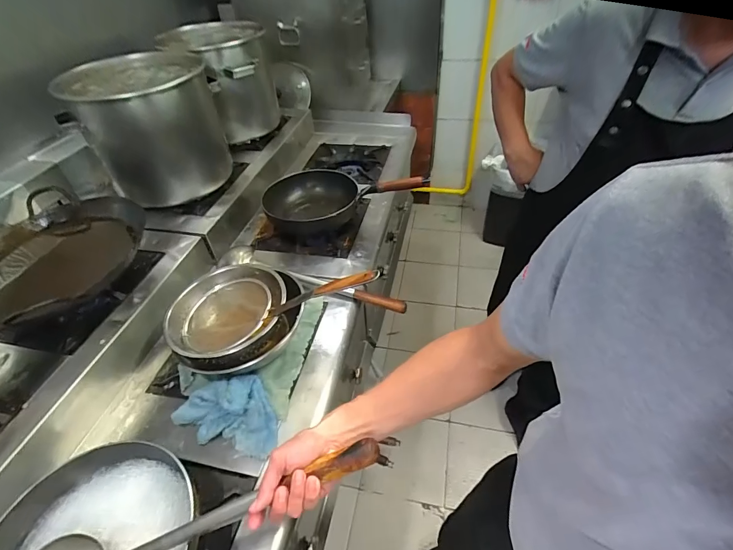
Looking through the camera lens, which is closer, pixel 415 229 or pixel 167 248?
pixel 167 248

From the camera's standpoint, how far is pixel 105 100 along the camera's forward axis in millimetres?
851

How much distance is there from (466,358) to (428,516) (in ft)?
3.580

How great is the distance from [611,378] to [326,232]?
2.896 ft

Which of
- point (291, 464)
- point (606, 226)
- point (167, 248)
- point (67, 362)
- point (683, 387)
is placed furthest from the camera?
point (167, 248)

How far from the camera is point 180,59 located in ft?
3.533

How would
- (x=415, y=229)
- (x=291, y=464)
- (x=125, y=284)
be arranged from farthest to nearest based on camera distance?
1. (x=415, y=229)
2. (x=125, y=284)
3. (x=291, y=464)

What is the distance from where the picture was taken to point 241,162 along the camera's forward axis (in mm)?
1241

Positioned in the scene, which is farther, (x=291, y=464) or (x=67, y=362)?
(x=67, y=362)

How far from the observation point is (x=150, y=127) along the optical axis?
0.977 m

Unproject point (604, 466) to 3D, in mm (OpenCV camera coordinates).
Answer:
(170, 136, 264)

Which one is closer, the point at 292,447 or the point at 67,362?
the point at 292,447

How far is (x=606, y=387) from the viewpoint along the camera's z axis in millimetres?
256

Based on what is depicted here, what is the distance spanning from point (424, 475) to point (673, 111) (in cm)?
127.7

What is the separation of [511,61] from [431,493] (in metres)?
1.360

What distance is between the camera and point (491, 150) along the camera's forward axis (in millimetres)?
2168

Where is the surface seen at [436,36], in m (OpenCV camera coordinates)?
(0.382, -1.301, 2.024)

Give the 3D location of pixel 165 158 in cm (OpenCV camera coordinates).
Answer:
(-56.2, -32.7, 104.1)

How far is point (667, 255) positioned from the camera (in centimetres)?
21.7

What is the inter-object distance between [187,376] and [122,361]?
10.03 inches

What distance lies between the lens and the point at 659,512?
22.2 centimetres

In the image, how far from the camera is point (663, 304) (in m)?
0.217

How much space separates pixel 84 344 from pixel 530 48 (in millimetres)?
1098
